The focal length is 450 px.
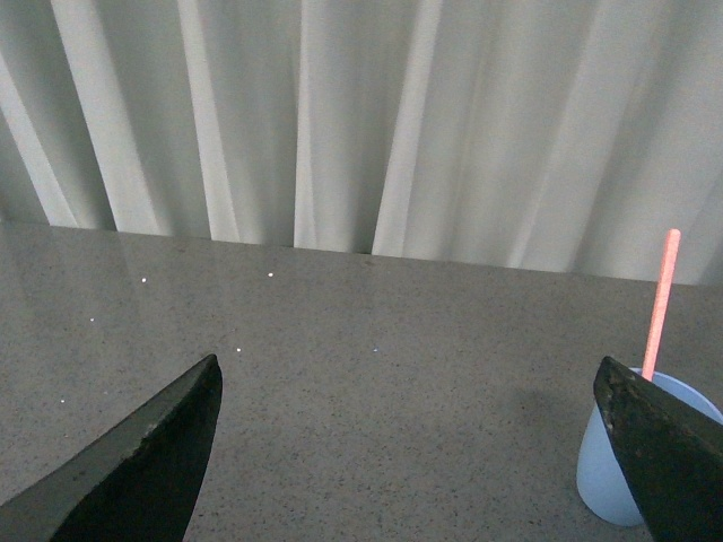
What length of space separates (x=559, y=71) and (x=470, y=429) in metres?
0.410

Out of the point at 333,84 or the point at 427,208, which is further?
the point at 427,208

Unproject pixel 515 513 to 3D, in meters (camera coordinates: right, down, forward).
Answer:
(0.121, 0.183, 0.348)

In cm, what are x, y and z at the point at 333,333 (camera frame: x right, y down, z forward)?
(-3.1, 6.5, 52.7)

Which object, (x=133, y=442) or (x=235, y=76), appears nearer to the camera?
(x=133, y=442)

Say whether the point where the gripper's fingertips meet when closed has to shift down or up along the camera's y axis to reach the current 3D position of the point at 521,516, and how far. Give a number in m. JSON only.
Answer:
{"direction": "down", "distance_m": 0.163}

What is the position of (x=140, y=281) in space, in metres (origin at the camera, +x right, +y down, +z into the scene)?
(-0.297, 0.006, 0.607)

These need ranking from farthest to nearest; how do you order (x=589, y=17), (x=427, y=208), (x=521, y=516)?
(x=427, y=208)
(x=589, y=17)
(x=521, y=516)

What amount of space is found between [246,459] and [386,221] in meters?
0.368

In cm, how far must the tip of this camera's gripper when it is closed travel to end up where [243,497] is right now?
31.1

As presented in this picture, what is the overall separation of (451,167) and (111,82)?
449 mm

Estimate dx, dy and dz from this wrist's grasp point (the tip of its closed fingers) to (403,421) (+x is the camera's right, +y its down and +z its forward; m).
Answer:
(0.031, 0.113, 0.319)

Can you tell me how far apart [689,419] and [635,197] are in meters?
0.609

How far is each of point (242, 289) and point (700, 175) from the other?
591 millimetres

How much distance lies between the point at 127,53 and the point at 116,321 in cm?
33.6

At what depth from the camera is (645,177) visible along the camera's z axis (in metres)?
0.569

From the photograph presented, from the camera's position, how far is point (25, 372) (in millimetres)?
460

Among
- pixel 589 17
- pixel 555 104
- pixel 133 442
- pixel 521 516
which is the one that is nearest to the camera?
pixel 133 442

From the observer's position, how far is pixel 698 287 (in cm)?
62.9

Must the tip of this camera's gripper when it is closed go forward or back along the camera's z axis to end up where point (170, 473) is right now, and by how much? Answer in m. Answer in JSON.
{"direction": "back", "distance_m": 0.024}

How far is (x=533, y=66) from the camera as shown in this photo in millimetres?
515

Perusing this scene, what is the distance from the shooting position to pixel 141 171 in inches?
25.26

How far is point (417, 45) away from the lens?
19.25 inches

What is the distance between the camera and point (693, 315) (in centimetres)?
57.2

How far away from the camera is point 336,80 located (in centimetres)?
53.4

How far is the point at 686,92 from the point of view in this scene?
1.659 ft
